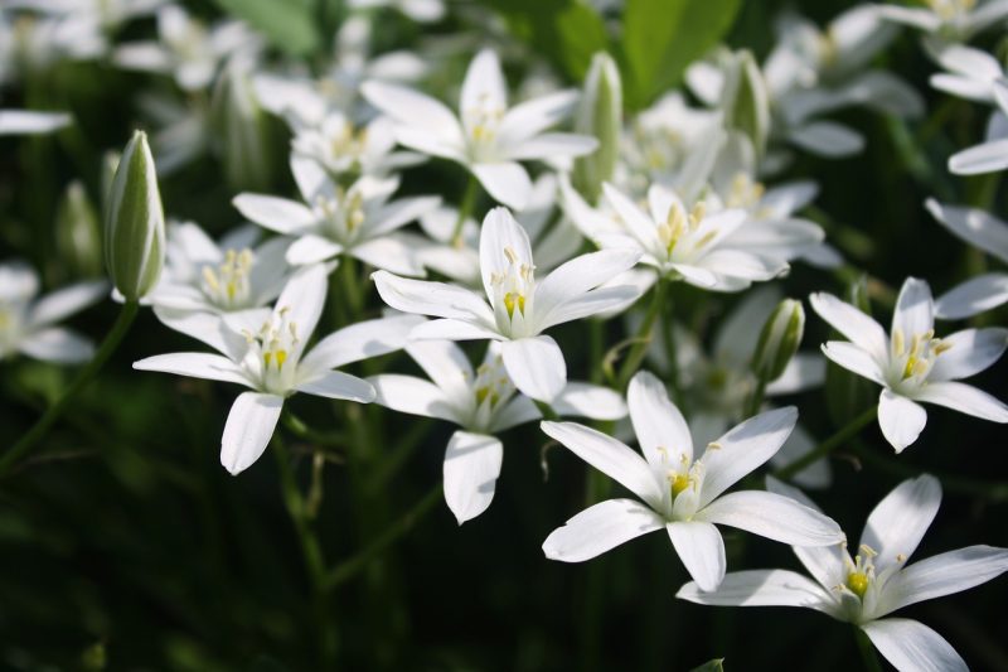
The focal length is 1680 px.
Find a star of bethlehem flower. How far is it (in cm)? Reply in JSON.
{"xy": [683, 486], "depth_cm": 21.4}
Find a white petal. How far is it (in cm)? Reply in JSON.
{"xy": [760, 590], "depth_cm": 20.8}
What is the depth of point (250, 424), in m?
0.213
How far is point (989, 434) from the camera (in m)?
0.281
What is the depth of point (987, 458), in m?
0.281
